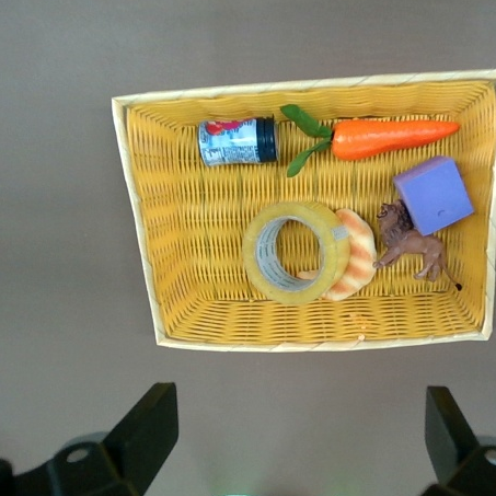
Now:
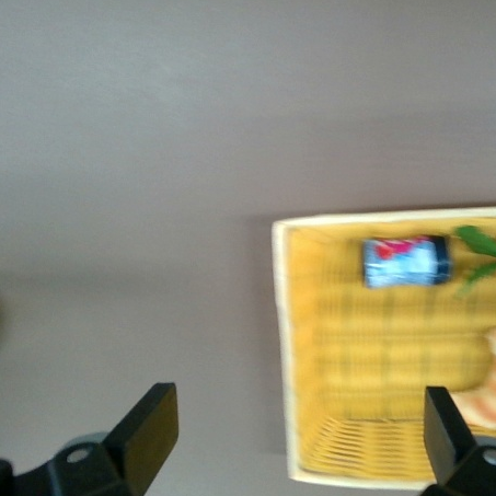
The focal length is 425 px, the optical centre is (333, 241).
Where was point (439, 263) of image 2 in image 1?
[265, 139]
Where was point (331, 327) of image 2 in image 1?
[191, 211]
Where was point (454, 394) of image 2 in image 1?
[304, 271]
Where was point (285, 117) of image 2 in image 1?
[130, 12]
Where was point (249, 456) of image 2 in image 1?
[131, 336]
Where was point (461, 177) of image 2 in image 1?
[294, 67]
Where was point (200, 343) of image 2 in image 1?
[77, 229]
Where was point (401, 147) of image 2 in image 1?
[237, 39]
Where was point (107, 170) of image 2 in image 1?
out of view
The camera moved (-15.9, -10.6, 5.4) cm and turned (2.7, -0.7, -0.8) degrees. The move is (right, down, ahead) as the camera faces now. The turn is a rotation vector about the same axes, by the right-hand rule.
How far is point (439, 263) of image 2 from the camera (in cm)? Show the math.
Same point in image 1: (265, 139)
Lens distortion: small
Corrected for the turn = (265, 139) rotated by (-2.7, 0.7, 0.8) degrees = (272, 159)
Disparity in x = 272 - 439 = -167 px
Pixels from centre = 272 - 333 = -61 px
Depth = (focal length * move right - pixels from centre * move ahead) / disparity = (425 * (-15.9) - (-61) * 5.4) / (-167) = (-6757.5 - (-329.4)) / (-167) = -6428.1 / (-167) = 38.5 cm
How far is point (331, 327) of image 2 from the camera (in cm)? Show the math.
Same point in image 1: (191, 211)
Lens distortion: small
Corrected for the turn = (191, 211) rotated by (-2.7, 0.7, 0.8) degrees = (197, 229)
Disparity in x = 197 - 331 = -134 px
Pixels from centre = 197 - 333 = -136 px
Depth = (focal length * move right - pixels from centre * move ahead) / disparity = (425 * (-15.9) - (-136) * 5.4) / (-134) = (-6757.5 - (-734.4)) / (-134) = -6023.1 / (-134) = 44.9 cm
